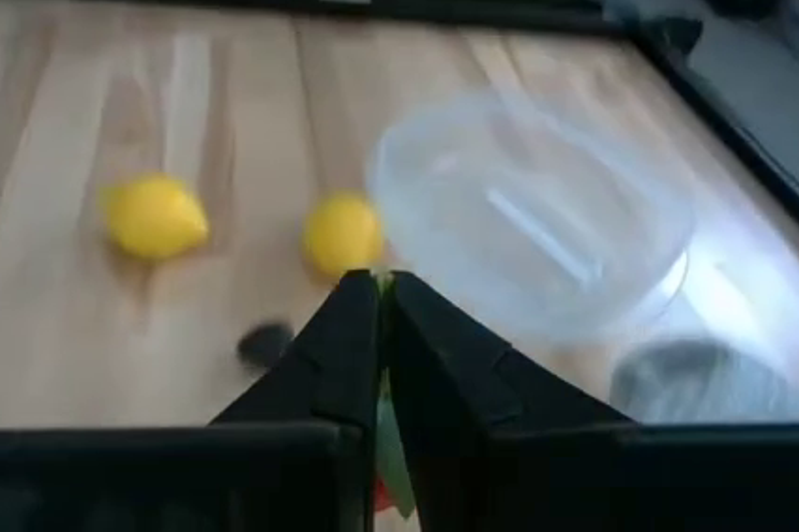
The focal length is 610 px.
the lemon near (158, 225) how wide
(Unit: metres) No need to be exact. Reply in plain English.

I'd estimate 0.05 m.

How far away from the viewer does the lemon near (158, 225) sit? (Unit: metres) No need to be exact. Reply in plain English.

That's 0.30 m.

